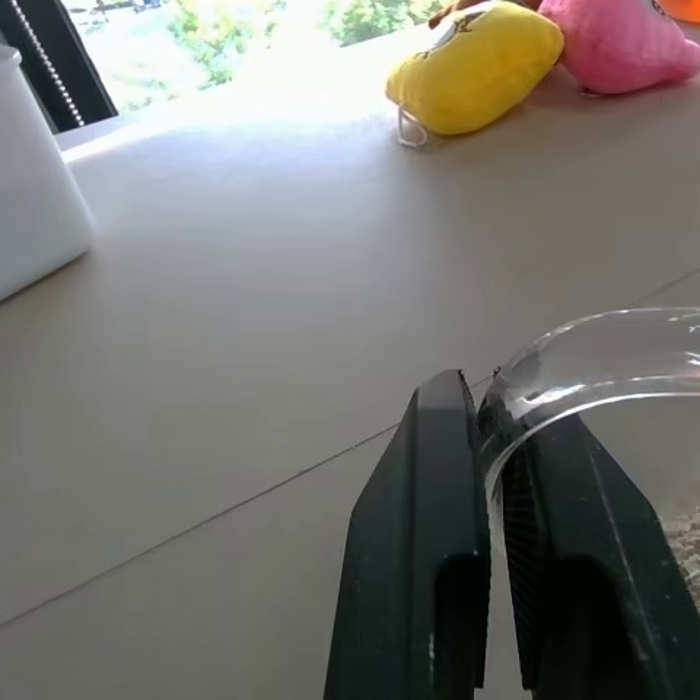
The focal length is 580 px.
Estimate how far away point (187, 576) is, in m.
0.146
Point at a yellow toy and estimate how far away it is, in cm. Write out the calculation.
Position in the image: (479, 66)
Endpoints: (438, 26), (515, 105)
Size in the image = √((515 − 438)² + (105 − 26)²) = 110 px
Real size ≈ 6.2 cm
Distance = focal length × real size / size in the image = 580 × 6.2 / 110 = 32.7 cm
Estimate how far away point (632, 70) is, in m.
0.341
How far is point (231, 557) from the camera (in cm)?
14.8
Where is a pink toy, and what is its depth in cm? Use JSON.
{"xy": [623, 45], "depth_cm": 33.5}
